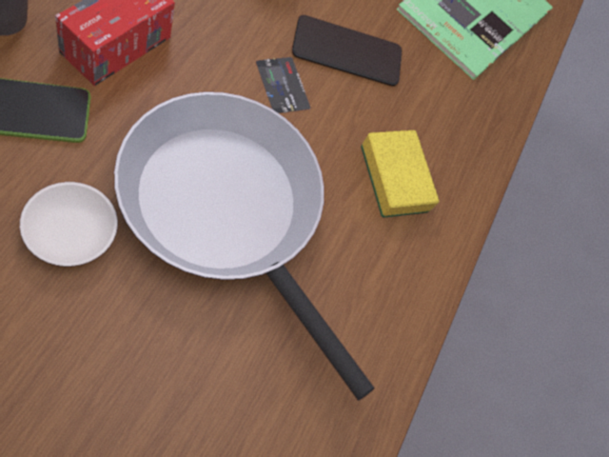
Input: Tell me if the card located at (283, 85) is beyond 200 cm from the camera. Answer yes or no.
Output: No
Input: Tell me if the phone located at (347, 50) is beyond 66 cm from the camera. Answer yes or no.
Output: Yes
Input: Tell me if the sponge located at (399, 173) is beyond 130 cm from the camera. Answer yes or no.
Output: No
